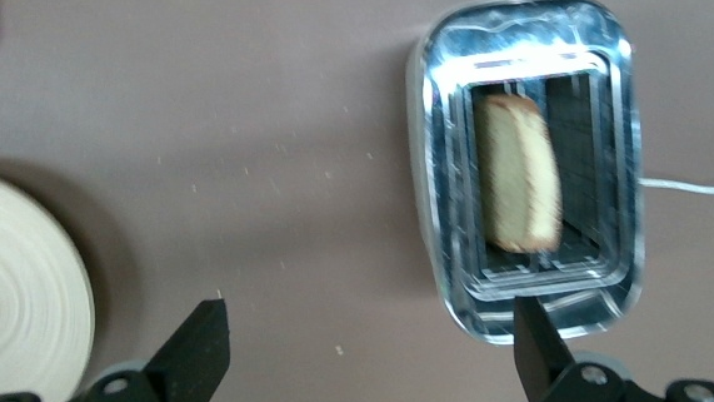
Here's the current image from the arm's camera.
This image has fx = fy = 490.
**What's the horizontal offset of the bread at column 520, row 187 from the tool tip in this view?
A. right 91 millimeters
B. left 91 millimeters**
A

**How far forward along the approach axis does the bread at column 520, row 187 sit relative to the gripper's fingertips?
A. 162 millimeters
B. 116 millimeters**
A

